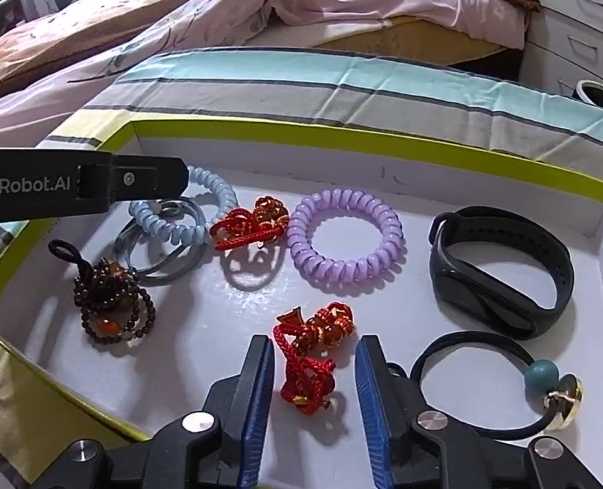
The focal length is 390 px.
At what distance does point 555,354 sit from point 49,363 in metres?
0.219

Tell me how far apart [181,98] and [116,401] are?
0.248m

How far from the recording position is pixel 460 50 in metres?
0.896

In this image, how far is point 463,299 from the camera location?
0.139 m

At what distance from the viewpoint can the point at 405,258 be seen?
6.44 inches

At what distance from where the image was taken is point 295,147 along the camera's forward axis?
0.195m

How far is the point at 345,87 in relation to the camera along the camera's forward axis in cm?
27.2

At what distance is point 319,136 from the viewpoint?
0.187 m

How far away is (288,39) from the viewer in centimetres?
69.9

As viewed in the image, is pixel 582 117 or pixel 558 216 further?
pixel 582 117

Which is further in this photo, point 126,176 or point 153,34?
point 153,34

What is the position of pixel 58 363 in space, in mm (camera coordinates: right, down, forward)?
(-111, 54, 145)

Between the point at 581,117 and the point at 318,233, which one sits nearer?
the point at 318,233

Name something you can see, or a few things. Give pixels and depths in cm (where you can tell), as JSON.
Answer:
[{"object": "black band", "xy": [500, 273]}, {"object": "red knotted cord charm", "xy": [306, 363]}, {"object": "purple coil", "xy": [346, 245], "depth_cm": 17.2}]

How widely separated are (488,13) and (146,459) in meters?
1.141

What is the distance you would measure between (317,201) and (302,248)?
0.029 metres

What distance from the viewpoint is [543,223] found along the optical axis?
165 millimetres

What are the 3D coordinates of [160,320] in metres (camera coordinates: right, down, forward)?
(-0.060, 0.032, 0.156)
